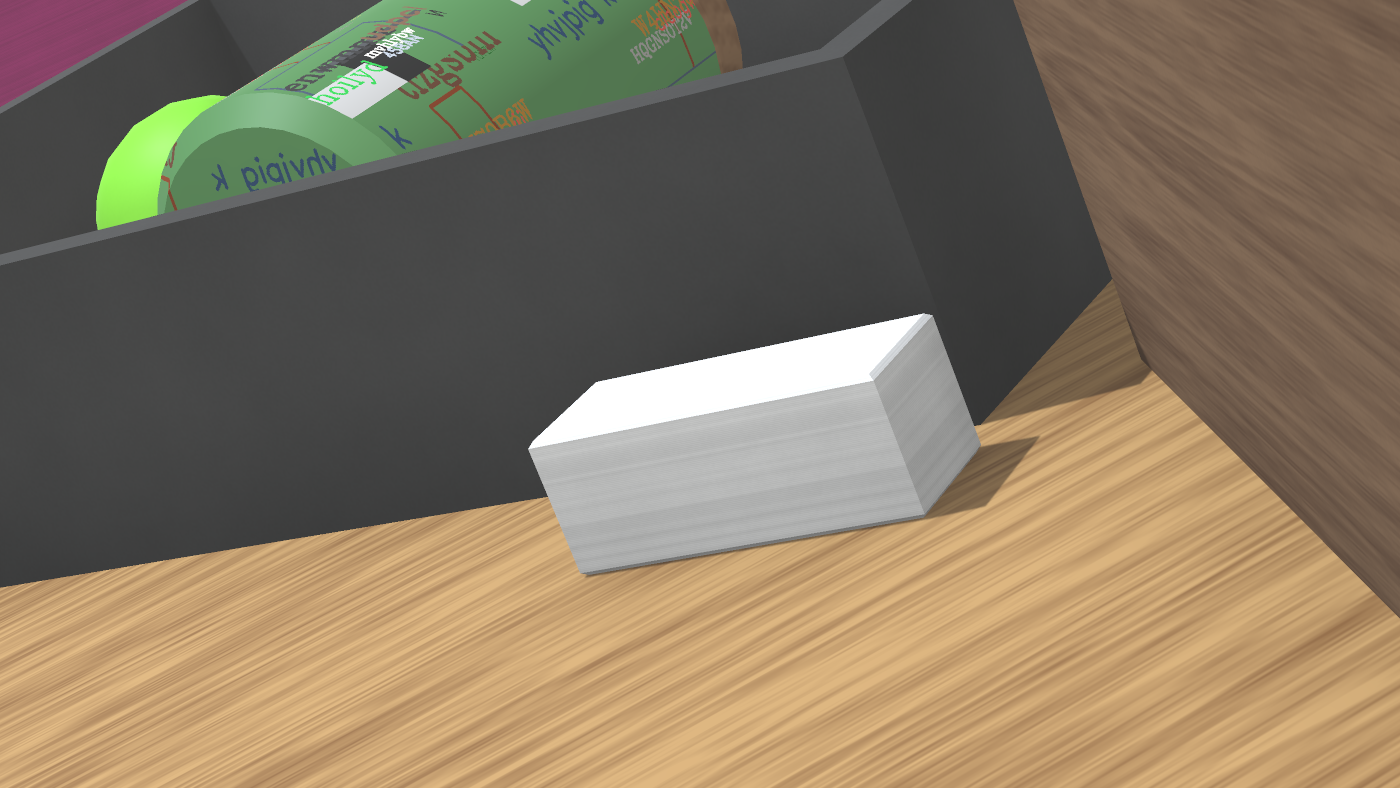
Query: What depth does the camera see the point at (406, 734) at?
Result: 56.4 cm
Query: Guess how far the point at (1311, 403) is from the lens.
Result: 46.1 cm
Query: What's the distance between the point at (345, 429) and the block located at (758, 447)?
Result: 13.4 cm
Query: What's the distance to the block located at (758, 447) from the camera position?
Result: 57.6 cm
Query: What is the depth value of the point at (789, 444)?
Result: 57.3 cm
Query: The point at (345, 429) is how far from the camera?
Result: 68.0 cm
